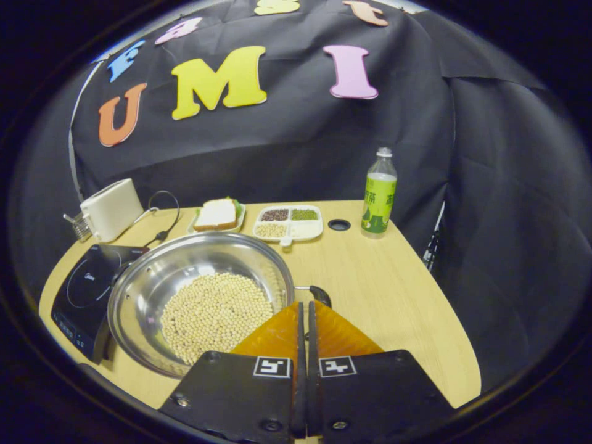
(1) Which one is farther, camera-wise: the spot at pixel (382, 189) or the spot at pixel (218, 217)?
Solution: That's the spot at pixel (218, 217).
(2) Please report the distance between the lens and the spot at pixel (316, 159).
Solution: 67.3 cm.
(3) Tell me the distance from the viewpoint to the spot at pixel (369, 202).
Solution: Looks like 38.6 cm.
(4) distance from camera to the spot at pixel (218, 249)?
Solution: The spot at pixel (218, 249) sits about 30.6 cm away.
